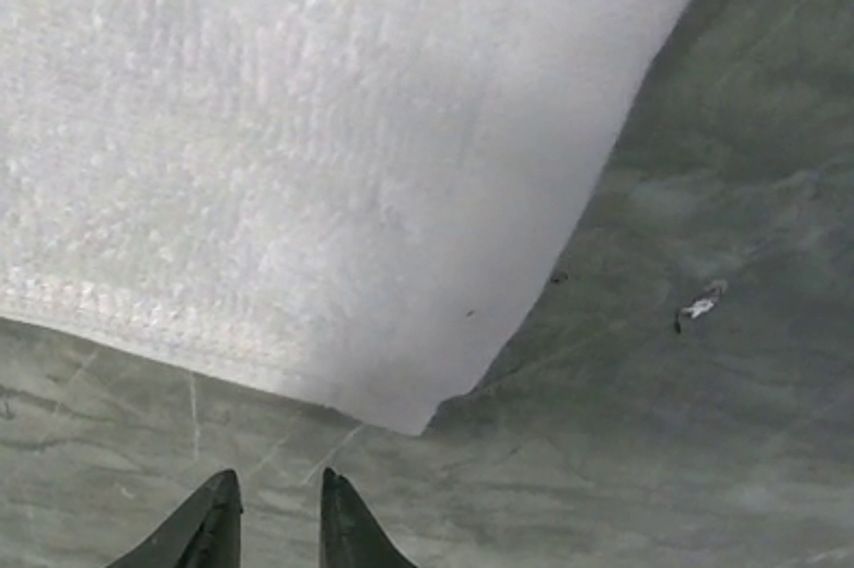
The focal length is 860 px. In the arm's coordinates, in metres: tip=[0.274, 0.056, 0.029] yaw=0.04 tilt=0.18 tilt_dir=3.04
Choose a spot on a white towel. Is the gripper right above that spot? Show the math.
White towel: pixel (269, 131)
Spot straight below the gripper: (298, 412)
Error right in the picture ≈ -0.002 m
Error up in the picture ≈ 0.061 m
Picture right, in the arm's axes = (cos(yaw), sin(yaw)) = (cos(0.04), sin(0.04)) = (0.999, 0.040)
Picture up, in the arm's axes = (-sin(yaw), cos(yaw)) = (-0.040, 0.999)
Move = error right × picture right + error up × picture up = -0.002 × (0.999, 0.040) + 0.061 × (-0.040, 0.999) = (-0.004, 0.061) m
New position = tip + move = (0.274, 0.056) + (-0.004, 0.061) = (0.270, 0.117) m
Distance to move = √((-0.004)² + 0.061²) = 0.061 m
Lined up (within 0.02 m)? 0.061 ≥ 0.02, so no
